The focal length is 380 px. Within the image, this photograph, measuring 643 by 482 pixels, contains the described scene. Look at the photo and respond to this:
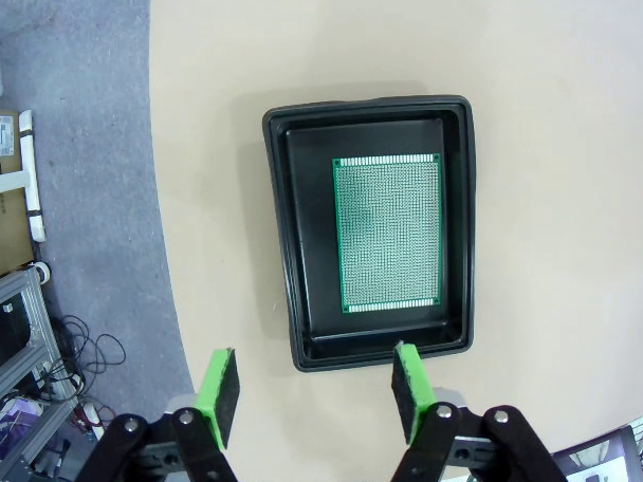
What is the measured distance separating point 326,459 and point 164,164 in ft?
1.034

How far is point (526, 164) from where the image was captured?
27.3 cm

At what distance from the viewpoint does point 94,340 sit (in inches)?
49.36

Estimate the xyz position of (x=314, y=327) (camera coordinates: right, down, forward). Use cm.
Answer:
(-0.5, 6.9, 29.9)

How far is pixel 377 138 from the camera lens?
10.37 inches

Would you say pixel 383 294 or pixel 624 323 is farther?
pixel 624 323

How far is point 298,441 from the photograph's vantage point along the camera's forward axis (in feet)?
1.104

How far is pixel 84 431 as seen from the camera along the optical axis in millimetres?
1399

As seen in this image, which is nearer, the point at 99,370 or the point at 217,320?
the point at 217,320

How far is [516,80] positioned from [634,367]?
0.367 metres

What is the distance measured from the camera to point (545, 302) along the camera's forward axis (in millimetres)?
304

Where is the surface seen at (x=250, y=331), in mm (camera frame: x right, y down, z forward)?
(-59, 74, 304)

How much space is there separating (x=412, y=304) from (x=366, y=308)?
38mm

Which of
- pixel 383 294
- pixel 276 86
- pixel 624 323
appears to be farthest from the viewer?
pixel 624 323

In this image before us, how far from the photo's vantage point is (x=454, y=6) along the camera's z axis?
9.50 inches

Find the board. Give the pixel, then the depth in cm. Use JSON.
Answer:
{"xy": [388, 234], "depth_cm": 28.2}

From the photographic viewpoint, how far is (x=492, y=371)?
0.321 meters

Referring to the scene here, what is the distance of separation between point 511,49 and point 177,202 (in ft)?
0.947
